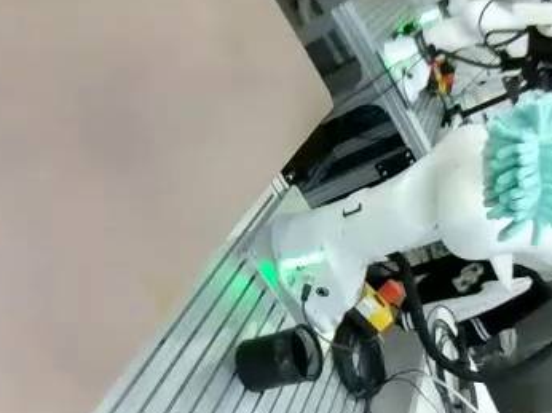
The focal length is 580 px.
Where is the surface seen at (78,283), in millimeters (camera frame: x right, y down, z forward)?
(-168, 62, 471)

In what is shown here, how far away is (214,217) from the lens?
654 mm

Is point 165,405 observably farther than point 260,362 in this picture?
No

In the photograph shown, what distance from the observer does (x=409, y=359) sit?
1156mm

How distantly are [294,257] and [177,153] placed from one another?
35.0cm

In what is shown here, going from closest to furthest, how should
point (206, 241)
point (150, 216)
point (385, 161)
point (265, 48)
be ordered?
point (150, 216) → point (206, 241) → point (265, 48) → point (385, 161)

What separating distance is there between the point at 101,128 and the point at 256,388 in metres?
0.438

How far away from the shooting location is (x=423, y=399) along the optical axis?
0.995 m

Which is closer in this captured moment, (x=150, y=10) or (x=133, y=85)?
(x=133, y=85)

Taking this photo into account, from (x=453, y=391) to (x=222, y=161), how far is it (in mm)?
728

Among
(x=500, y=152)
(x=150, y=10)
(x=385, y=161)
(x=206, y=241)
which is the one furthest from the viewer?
(x=385, y=161)

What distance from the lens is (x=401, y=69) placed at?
1899mm

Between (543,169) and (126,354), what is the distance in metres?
0.376

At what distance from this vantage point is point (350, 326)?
1050 millimetres

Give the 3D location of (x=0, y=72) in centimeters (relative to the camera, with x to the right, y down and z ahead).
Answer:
(-24.6, -12.7, 47.4)

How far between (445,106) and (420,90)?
42.3 cm

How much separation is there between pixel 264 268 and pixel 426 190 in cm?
28.2

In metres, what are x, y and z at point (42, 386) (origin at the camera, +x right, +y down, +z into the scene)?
(-0.182, 0.135, 0.406)

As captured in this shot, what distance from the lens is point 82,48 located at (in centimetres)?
57.0

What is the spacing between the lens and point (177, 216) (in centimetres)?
60.3

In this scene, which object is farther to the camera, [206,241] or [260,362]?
[260,362]

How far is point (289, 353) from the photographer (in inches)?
30.24

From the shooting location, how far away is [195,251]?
1.993 feet
